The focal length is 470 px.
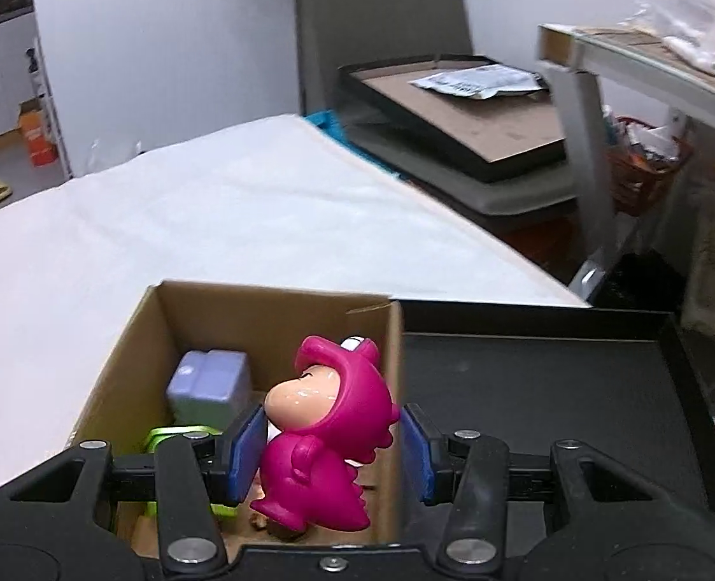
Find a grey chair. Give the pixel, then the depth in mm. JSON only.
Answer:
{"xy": [376, 7], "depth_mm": 784}

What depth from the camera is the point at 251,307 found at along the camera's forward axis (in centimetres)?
27.0

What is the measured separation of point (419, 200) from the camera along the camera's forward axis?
514mm

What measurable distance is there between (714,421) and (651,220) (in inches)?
22.37

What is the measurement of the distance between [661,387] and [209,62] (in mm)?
1542

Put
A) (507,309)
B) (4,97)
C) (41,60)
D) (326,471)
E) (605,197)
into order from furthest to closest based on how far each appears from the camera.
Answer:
(4,97), (41,60), (605,197), (507,309), (326,471)

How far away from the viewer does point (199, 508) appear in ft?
0.214

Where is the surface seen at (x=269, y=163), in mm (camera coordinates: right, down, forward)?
(-114, -167, 602)

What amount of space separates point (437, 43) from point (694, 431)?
34.09 inches

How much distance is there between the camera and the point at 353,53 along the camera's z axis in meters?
0.788

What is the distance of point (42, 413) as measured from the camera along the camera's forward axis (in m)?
0.297

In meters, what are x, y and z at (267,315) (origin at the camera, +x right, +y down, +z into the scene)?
(-0.052, 0.014, 0.272)

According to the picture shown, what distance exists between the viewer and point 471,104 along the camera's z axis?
0.759 meters

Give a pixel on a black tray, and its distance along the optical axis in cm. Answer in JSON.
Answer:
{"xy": [542, 388], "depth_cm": 32.0}

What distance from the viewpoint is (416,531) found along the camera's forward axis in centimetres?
24.6

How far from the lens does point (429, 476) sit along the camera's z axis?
94 millimetres

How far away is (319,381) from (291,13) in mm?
1666

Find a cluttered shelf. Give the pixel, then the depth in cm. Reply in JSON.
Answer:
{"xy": [702, 90], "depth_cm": 25.9}

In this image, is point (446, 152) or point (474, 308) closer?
point (474, 308)

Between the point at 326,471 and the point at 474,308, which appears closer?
the point at 326,471
